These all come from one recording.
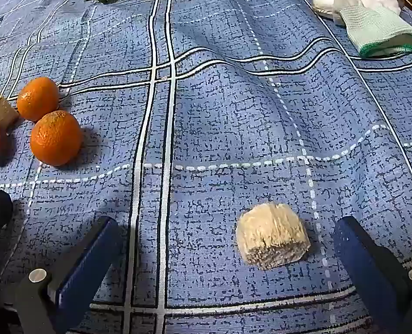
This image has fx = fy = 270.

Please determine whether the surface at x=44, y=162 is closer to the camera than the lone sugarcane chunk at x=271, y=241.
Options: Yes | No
No
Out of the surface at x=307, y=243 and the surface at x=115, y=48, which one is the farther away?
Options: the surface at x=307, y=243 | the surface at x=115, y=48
the surface at x=115, y=48
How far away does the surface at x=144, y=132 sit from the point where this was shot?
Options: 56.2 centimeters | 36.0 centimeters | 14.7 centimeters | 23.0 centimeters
14.7 centimeters
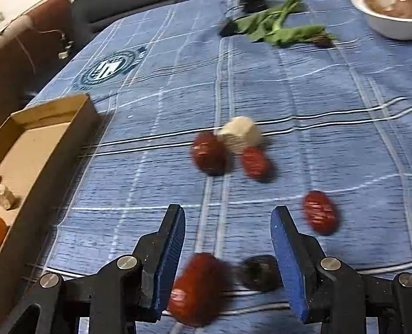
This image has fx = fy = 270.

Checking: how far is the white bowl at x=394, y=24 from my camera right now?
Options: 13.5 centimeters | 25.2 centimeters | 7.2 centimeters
25.2 centimeters
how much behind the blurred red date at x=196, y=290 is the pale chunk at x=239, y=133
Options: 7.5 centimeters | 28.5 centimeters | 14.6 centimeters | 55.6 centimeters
7.5 centimeters
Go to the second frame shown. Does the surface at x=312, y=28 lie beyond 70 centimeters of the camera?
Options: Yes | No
No
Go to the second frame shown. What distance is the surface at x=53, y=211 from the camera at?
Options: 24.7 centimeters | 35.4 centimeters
24.7 centimeters
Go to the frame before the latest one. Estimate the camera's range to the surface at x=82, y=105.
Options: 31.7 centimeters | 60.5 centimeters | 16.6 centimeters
16.6 centimeters
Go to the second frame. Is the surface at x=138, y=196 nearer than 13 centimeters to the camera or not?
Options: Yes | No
No
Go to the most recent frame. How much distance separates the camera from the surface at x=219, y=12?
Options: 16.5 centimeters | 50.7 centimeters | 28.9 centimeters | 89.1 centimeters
50.7 centimeters
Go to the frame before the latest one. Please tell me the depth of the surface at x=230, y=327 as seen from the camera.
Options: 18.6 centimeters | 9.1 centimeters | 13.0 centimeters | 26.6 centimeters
9.1 centimeters
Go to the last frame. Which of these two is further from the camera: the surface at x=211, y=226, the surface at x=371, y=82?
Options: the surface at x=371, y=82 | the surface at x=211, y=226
the surface at x=371, y=82
